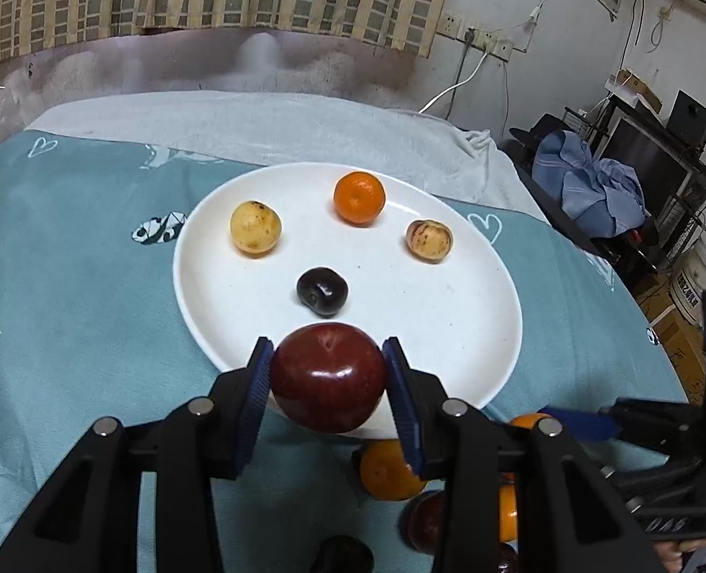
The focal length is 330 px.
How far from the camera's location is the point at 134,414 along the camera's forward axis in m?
0.14

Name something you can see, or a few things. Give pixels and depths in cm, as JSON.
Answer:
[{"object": "red plum", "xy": [329, 379], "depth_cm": 10.3}, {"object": "white blanket", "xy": [273, 125], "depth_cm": 42.0}, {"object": "white plate", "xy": [461, 328], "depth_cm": 24.6}, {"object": "blue cloth", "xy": [59, 269], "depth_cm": 18.0}]

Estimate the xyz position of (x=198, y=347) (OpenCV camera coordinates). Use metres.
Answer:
(-0.094, 0.039, 0.184)

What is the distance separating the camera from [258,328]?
0.20 m

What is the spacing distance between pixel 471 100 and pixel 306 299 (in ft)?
3.87

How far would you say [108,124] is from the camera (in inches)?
13.31

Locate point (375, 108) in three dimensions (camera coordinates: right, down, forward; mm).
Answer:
(44, -304, 509)

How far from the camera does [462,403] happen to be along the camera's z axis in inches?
3.28

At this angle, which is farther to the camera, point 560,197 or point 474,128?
point 474,128

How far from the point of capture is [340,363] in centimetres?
10.6

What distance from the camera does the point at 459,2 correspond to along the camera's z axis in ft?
2.47

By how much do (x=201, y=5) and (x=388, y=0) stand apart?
48.1 cm

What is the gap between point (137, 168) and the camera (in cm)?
27.6

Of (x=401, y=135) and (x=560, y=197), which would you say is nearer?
(x=401, y=135)

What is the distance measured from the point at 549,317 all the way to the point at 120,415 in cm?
33.7

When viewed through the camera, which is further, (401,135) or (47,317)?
(401,135)

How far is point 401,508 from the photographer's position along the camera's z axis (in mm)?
152

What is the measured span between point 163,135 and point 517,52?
1.27 meters
